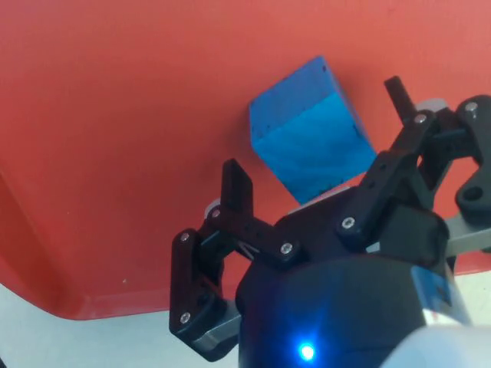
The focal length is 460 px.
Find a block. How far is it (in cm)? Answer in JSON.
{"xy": [311, 142], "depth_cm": 23.0}
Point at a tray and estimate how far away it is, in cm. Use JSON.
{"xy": [116, 116], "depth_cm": 27.4}
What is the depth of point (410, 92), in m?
0.269
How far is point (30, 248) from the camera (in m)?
0.323
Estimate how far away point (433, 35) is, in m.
0.250
